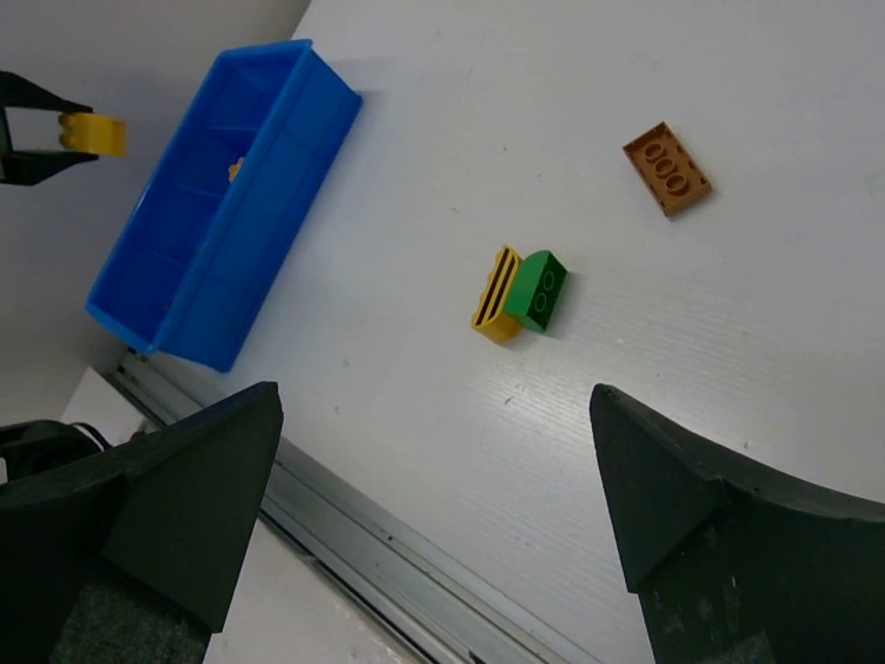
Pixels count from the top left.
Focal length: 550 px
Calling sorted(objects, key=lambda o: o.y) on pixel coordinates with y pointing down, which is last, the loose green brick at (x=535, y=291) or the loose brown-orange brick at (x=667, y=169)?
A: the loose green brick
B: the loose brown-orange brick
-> A
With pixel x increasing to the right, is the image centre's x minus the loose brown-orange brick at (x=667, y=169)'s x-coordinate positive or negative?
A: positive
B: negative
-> B
